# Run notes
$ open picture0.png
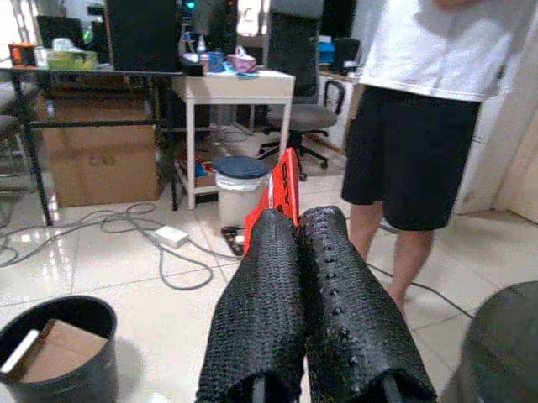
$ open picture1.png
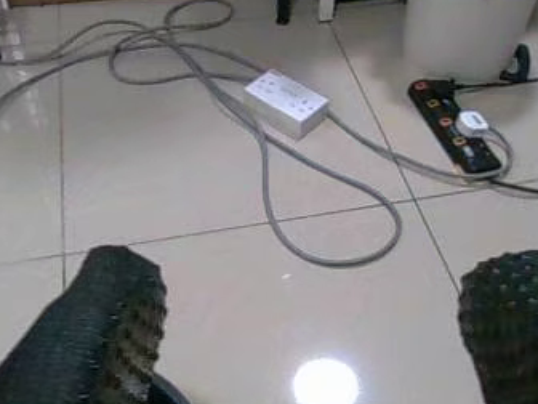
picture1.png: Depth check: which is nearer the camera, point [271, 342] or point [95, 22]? point [271, 342]
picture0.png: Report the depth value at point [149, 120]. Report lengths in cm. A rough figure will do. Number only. 159
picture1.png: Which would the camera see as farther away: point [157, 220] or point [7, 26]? point [7, 26]
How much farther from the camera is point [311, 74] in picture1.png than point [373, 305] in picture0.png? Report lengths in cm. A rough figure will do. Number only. 118
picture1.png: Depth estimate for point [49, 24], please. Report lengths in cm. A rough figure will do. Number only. 134
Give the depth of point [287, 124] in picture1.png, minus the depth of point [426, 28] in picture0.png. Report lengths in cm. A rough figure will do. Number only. 26
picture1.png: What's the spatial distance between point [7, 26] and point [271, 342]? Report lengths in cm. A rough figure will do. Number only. 89
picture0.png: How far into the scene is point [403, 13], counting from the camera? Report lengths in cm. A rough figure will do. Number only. 89
